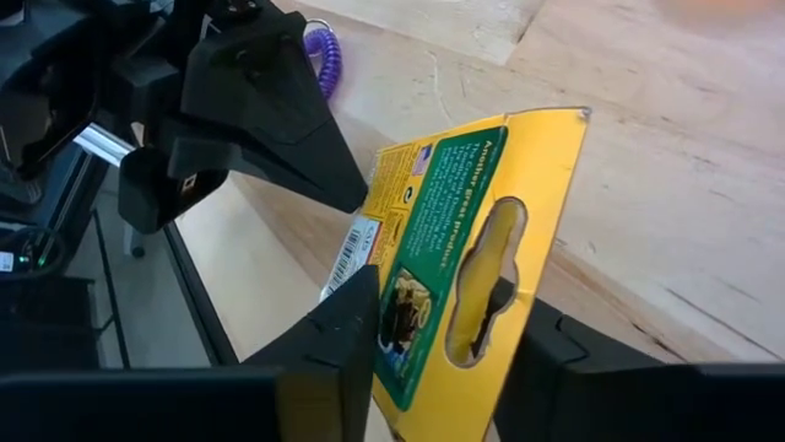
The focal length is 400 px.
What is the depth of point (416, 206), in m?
0.11
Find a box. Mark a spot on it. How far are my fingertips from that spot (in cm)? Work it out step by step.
Where the fingertips would meet: pixel (429, 288), depth ≈ 10.9 cm
Box: pixel (456, 220), depth ≈ 8.5 cm
Ahead = object depth - fingertip depth = 8.5 - 10.9 = -2.4 cm
Right of the fingertips ≈ 0.4 cm
Down from the fingertips ≈ -1.8 cm
Total distance = √(ahead² + right² + down²) = √((-2.4)² + 0.4² + (-1.8)²) = 3.0 cm
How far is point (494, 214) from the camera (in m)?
0.07
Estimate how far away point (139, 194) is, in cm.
18.9
